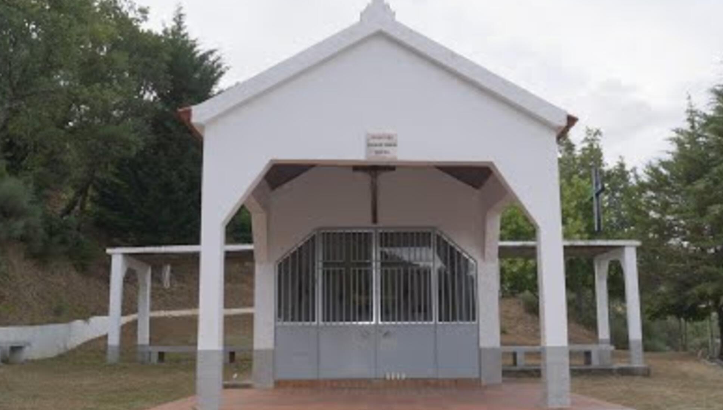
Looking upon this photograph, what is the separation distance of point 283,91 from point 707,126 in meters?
19.5

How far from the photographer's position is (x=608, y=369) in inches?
698

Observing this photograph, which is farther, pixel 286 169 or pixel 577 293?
pixel 577 293

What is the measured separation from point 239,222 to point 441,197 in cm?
2034

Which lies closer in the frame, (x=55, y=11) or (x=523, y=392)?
(x=523, y=392)

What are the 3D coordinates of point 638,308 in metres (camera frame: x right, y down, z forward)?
(6.42, 2.39, 18.26)

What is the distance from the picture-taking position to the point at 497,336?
11792 millimetres

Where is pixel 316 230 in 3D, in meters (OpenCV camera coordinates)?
(-0.69, 0.38, 12.03)

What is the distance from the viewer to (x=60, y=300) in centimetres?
2399

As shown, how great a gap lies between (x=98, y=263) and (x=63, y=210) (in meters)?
3.24

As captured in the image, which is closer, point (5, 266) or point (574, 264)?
point (5, 266)

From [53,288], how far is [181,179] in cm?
654

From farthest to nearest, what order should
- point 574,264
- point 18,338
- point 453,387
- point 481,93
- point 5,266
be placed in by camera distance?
point 574,264
point 5,266
point 18,338
point 453,387
point 481,93

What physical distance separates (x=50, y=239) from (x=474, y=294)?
1797 cm

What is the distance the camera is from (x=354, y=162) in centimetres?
884

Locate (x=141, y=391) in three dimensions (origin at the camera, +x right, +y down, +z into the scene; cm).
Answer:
(-384, 326, 1407)

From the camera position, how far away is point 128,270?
28.1 m

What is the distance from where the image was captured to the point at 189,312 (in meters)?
28.5

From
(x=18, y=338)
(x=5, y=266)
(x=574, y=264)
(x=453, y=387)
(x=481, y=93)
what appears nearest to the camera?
(x=481, y=93)

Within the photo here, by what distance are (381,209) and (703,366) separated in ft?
44.3

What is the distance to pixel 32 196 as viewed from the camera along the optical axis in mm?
24555

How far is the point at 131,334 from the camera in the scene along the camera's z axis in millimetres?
25406

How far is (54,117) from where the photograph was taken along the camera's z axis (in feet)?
85.5
